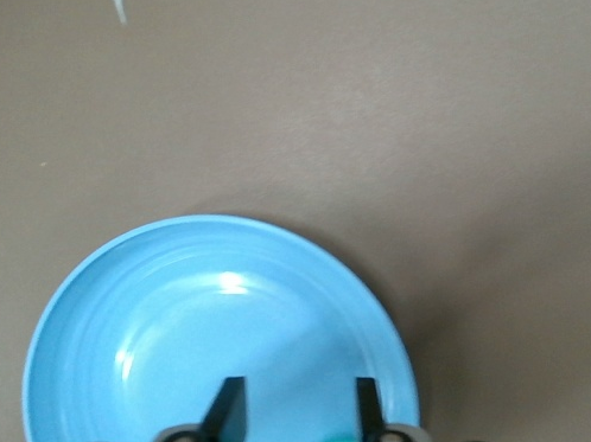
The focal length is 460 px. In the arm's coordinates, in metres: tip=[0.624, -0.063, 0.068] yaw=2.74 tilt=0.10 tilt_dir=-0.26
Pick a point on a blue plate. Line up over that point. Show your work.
Blue plate: pixel (121, 331)
Where the gripper would land: (320, 338)
Offset right in the image ≈ -0.106 m
Offset up in the image ≈ 0.003 m
Image right, in the arm's axes = (cos(yaw), sin(yaw)) = (cos(2.74), sin(2.74)) = (-0.920, 0.391)
Image up, in the arm's axes = (-sin(yaw), cos(yaw)) = (-0.391, -0.920)
Move = offset right × image right + offset up × image up = -0.106 × (-0.920, 0.391) + 0.003 × (-0.391, -0.920) = (0.096, -0.044) m
Target = tip + move = (0.624, -0.063) + (0.096, -0.044) = (0.720, -0.107) m
Distance to move = √(0.096² + (-0.044)²) = 0.106 m
Lined up to begin with (within 0.02 m)? 0.106 ≥ 0.02, so no
